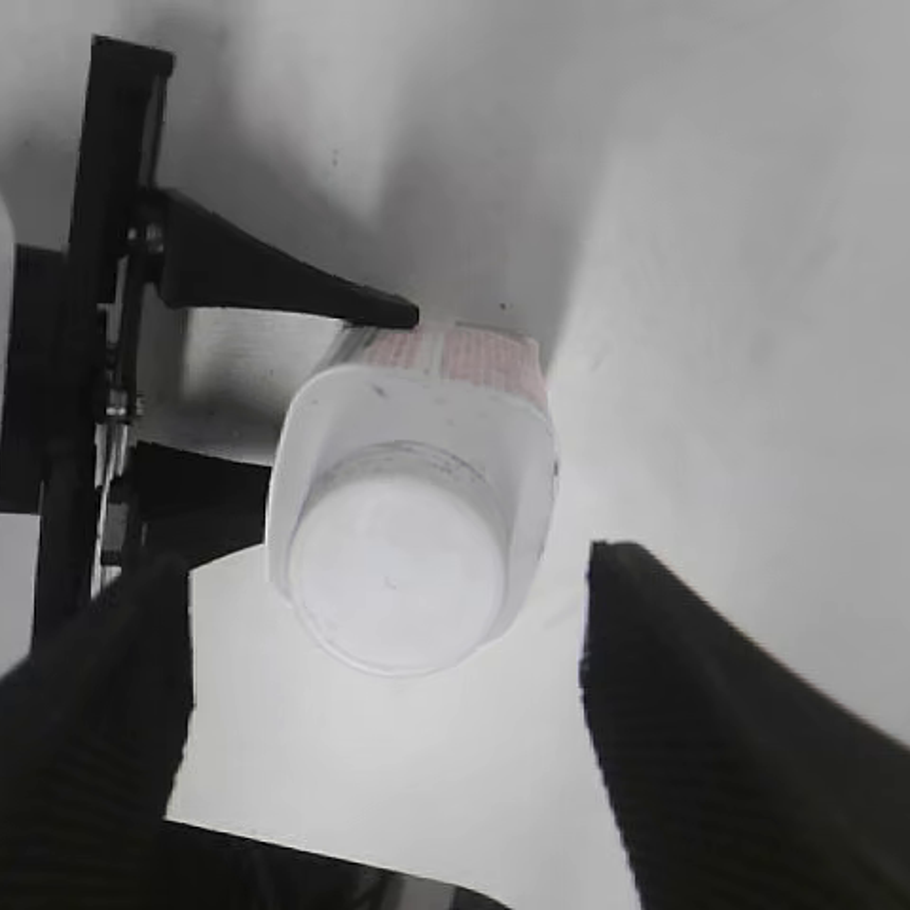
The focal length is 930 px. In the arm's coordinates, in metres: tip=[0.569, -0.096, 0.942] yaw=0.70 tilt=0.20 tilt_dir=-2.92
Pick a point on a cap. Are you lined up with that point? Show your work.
Cap: pixel (399, 554)
Spot straight below the gripper: (429, 491)
Offset right in the picture ≈ -0.005 m
Offset up in the picture ≈ -0.011 m
Picture right, in the arm's axes = (cos(yaw), sin(yaw)) = (cos(0.70), sin(0.70)) = (0.765, 0.644)
Picture up, in the arm's axes = (-sin(yaw), cos(yaw)) = (-0.644, 0.765)
Move = offset right · picture right + offset up · picture up = -0.005 · (0.765, 0.644) + (-0.011) · (-0.644, 0.765) = (0.003, -0.012) m
Goal = tip + move = (0.569, -0.096) + (0.003, -0.012) = (0.572, -0.108) m
Distance to move = √(0.003² + (-0.012)²) = 0.012 m
Lined up (within 0.02 m)? 0.012 < 0.02, so yes
